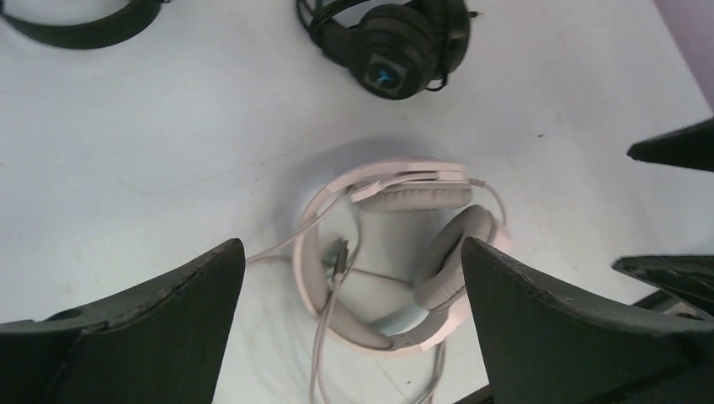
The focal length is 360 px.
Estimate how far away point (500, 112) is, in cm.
48.9
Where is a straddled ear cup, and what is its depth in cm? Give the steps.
Position in the image: (439, 288)
Edges: (427, 309), (480, 206)
Apparent size = √((480 − 427)² + (309 − 206)²) = 116 px
Actual size ≈ 11.1 cm
Distance = focal length × actual size / apparent size = 360 × 11.1 / 116 = 34.4 cm
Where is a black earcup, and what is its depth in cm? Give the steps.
Position in the image: (395, 62)
Edges: (355, 44), (437, 60)
Apparent size = √((437 − 355)² + (60 − 44)²) = 84 px
Actual size ≈ 8.8 cm
Distance = focal length × actual size / apparent size = 360 × 8.8 / 84 = 37.7 cm
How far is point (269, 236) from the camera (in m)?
0.371
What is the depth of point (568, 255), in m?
0.462
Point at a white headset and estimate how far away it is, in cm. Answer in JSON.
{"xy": [400, 184], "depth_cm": 32.7}
